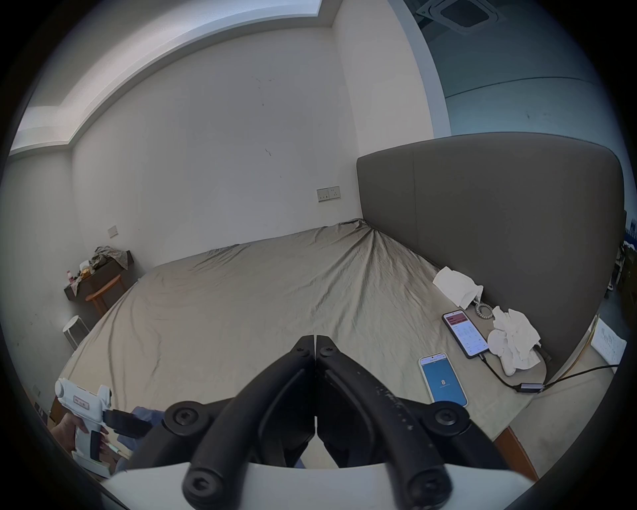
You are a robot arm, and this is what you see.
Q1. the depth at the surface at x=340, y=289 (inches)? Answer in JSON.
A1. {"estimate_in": 27.0}

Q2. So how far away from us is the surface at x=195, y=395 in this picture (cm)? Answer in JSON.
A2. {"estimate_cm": 32.0}

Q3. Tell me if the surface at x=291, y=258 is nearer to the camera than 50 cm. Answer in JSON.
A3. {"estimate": false}

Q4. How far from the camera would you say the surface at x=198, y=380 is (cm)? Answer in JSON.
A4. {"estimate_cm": 36.6}

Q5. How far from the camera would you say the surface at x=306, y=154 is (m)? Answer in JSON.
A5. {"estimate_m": 1.266}

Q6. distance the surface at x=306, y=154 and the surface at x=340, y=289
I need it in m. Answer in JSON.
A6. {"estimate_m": 1.058}

